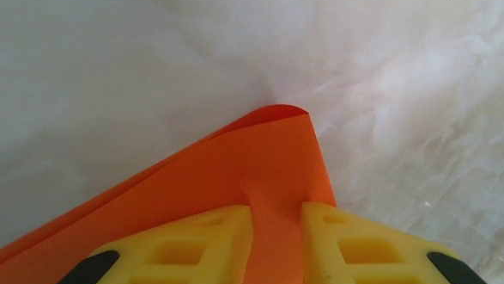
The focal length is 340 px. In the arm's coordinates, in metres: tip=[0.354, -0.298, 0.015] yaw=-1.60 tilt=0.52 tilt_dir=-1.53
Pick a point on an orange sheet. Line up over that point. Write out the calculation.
Orange sheet: pixel (262, 163)
Going straight down, the gripper lands at: (272, 216)
Error right in the picture ≈ -0.004 m
Error up in the picture ≈ 0.019 m
Picture right, in the arm's axes = (cos(yaw), sin(yaw)) = (cos(-1.60), sin(-1.60)) = (-0.029, -1.000)
Picture up, in the arm's axes = (-sin(yaw), cos(yaw)) = (1.000, -0.029)
Move = error right × picture right + error up × picture up = -0.004 × (-0.029, -1.000) + 0.019 × (1.000, -0.029) = (0.019, 0.003) m
Target = tip + move = (0.354, -0.298) + (0.019, 0.003) = (0.373, -0.295) m
Length of the move = √(0.019² + 0.003²) = 0.019 m
Lined up to begin with (within 0.02 m)? 0.019 < 0.02, so yes
